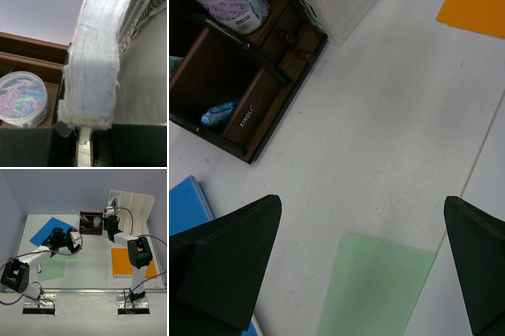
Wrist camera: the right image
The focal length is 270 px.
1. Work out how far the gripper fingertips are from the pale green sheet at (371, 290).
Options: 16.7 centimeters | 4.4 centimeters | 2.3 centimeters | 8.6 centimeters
16.7 centimeters
